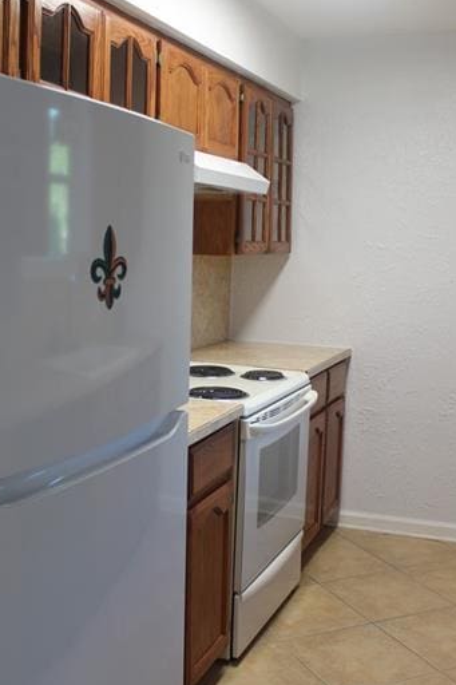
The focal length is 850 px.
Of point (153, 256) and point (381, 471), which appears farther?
point (381, 471)

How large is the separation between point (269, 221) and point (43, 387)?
9.00 ft

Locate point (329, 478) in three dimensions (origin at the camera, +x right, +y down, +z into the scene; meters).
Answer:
(0.47, 0.63, 3.97)

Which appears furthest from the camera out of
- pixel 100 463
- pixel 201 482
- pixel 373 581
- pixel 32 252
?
pixel 373 581

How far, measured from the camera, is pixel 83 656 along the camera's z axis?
56.1 inches

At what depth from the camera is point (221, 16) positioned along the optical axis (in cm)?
305

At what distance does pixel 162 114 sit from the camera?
106 inches

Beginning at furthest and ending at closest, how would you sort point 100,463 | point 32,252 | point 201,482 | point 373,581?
point 373,581 → point 201,482 → point 100,463 → point 32,252

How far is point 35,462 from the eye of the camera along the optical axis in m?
1.25

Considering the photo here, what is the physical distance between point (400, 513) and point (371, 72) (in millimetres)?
2114

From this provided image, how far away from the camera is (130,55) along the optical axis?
2.46m

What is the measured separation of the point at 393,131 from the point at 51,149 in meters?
3.06

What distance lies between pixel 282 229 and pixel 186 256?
2444mm

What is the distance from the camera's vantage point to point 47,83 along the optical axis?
2.03 metres

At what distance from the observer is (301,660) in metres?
2.88

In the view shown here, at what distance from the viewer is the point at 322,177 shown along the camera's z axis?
13.6 ft

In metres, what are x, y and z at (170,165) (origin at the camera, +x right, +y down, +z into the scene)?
(-0.11, -0.33, 1.60)

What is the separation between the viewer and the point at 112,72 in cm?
239

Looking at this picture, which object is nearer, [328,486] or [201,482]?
[201,482]

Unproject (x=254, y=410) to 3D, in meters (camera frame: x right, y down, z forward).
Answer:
(0.09, 0.22, 2.76)

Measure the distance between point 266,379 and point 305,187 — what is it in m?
1.33

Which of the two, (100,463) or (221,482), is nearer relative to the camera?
(100,463)

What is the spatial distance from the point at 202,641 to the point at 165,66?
1774 millimetres
